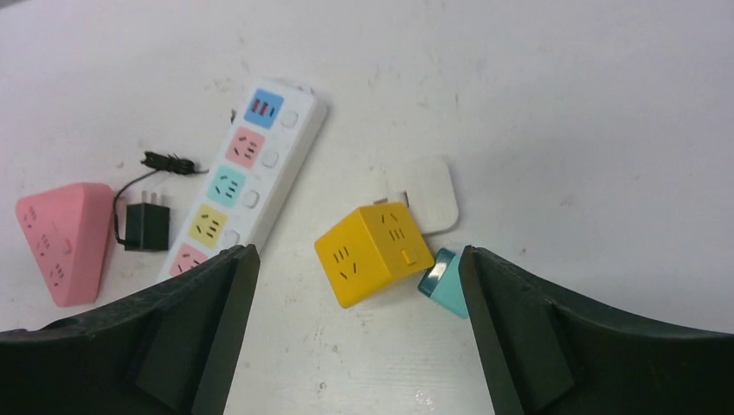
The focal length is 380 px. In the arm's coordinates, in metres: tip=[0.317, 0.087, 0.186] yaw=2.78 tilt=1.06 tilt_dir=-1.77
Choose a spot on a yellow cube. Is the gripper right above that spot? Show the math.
Yellow cube: at (373, 251)
Where the gripper would land: (410, 261)
Offset right in the image ~ -0.023 m
Offset up in the image ~ 0.007 m
Image right, in the arm's axes = (cos(yaw), sin(yaw)) = (cos(2.78), sin(2.78)) = (-0.935, 0.354)
Image up, in the arm's axes = (-sin(yaw), cos(yaw)) = (-0.354, -0.935)
Move = offset right * image right + offset up * image up = -0.023 * (-0.935, 0.354) + 0.007 * (-0.354, -0.935) = (0.019, -0.015) m
Goal = tip + move = (0.317, 0.087) + (0.019, -0.015) = (0.336, 0.072) m
Length of the move = sqrt(0.019**2 + (-0.015)**2) = 0.024 m
Lined up (within 0.02 m)? 0.024 >= 0.02, so no
